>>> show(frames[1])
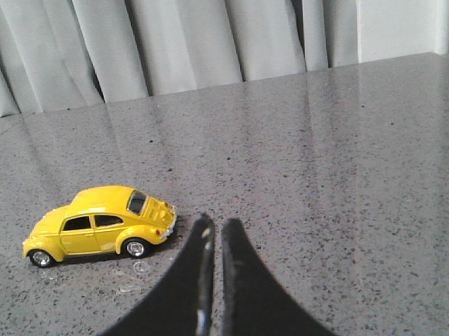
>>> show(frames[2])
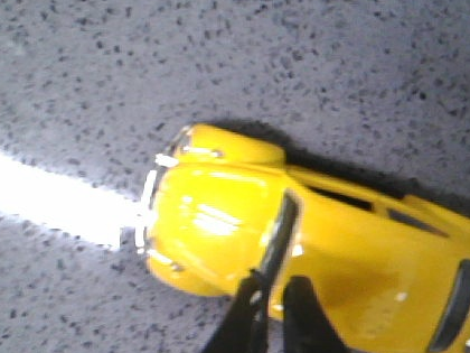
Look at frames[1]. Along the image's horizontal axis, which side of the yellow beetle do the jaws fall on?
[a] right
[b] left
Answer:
a
